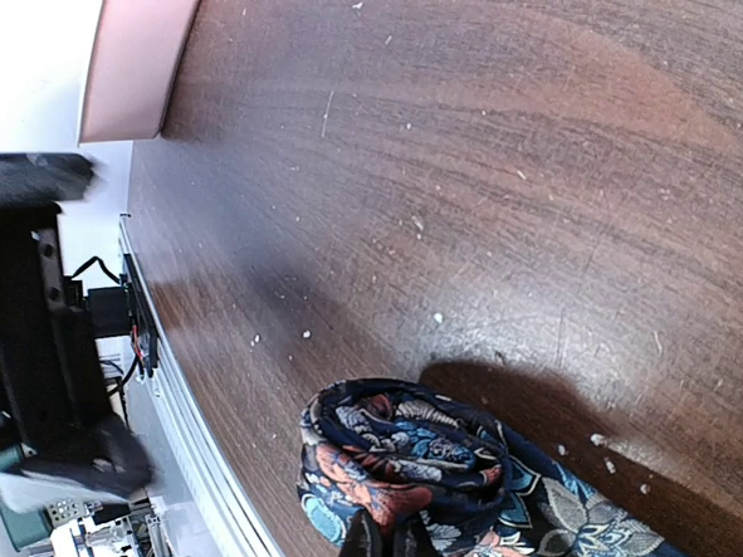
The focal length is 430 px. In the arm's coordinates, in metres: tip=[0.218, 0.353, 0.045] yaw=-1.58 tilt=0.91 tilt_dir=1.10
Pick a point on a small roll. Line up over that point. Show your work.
Small roll: pixel (401, 459)
Spot straight below the gripper: (475, 483)
Gap right in the image ≈ 0.004 m
Gap up in the image ≈ 0.020 m
Image right, in the arm's axes = (cos(yaw), sin(yaw)) = (cos(-1.58), sin(-1.58)) = (-0.009, -1.000)
Image up, in the arm's axes = (-sin(yaw), cos(yaw)) = (1.000, -0.009)
Move = gap right * image right + gap up * image up = 0.004 * (-0.009, -1.000) + 0.020 * (1.000, -0.009) = (0.020, -0.004) m
New position = tip + move = (0.218, 0.353) + (0.020, -0.004) = (0.238, 0.349) m
Length of the move = sqrt(0.020^2 + (-0.004)^2) = 0.02040 m
Lined up already (within 0.02 m)? 0.02040 >= 0.02, so no
